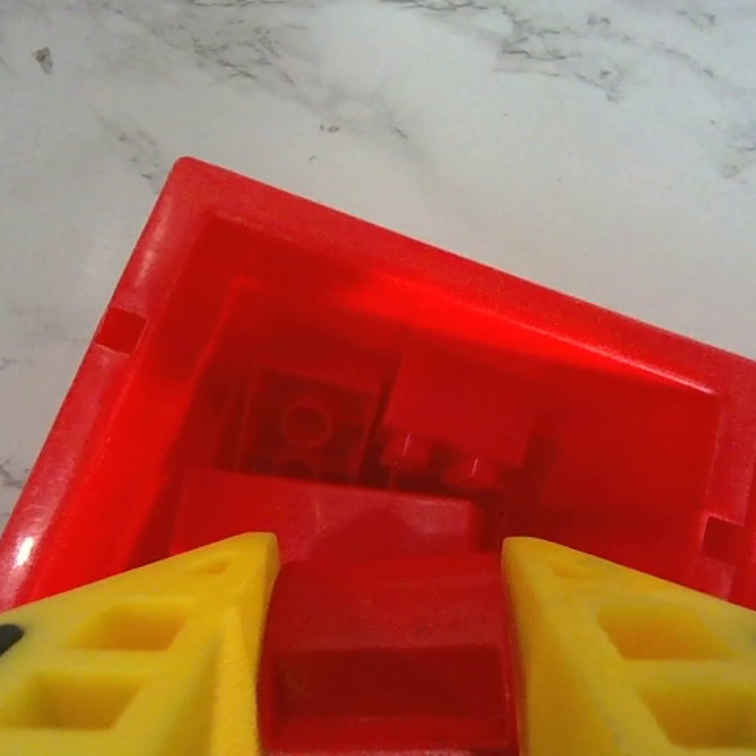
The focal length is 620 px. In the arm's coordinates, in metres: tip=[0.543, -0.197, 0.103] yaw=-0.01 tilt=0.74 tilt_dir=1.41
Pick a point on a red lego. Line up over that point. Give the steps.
Red lego: pixel (385, 652)
Where the gripper would land: (391, 567)
Gap right in the image ≈ -0.001 m
Gap up in the image ≈ -0.012 m
Image right, in the arm's axes = (cos(yaw), sin(yaw)) = (cos(-0.01), sin(-0.01)) = (1.000, -0.010)
Image up, in the arm's axes = (-sin(yaw), cos(yaw)) = (0.010, 1.000)
Move = gap right * image right + gap up * image up = -0.001 * (1.000, -0.010) + (-0.012) * (0.010, 1.000) = (-0.001, -0.012) m
New position = tip + move = (0.543, -0.197) + (-0.001, -0.012) = (0.542, -0.209) m
Distance to move = sqrt((-0.001)^2 + (-0.012)^2) = 0.012 m
Already lined up (within 0.02 m)? 0.012 < 0.02, so yes
